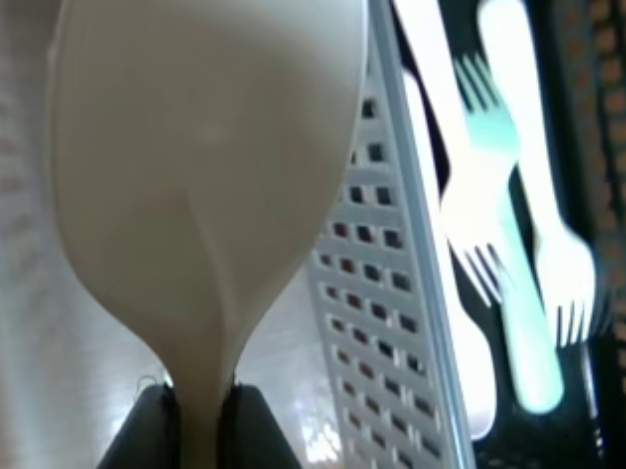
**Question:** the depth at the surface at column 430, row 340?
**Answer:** 200 mm

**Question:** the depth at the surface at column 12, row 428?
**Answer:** 247 mm

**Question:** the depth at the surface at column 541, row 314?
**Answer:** 312 mm

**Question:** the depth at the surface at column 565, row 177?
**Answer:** 312 mm

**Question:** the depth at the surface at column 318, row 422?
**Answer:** 290 mm

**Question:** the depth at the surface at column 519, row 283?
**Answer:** 306 mm

